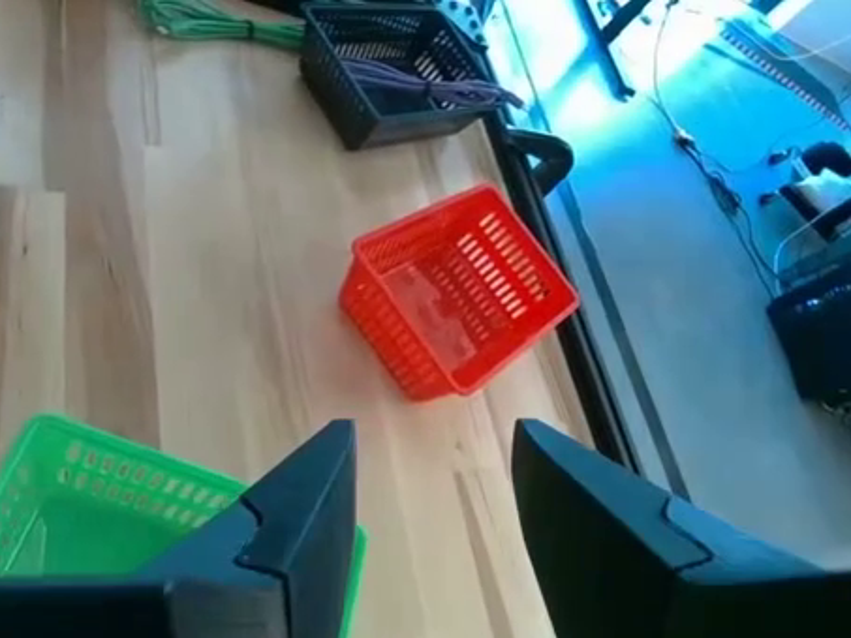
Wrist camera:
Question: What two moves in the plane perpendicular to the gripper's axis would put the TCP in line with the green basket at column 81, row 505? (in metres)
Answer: 0.15 metres to the left, 0.11 metres down.

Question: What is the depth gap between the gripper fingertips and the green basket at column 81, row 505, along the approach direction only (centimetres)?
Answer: Approximately 13 centimetres.

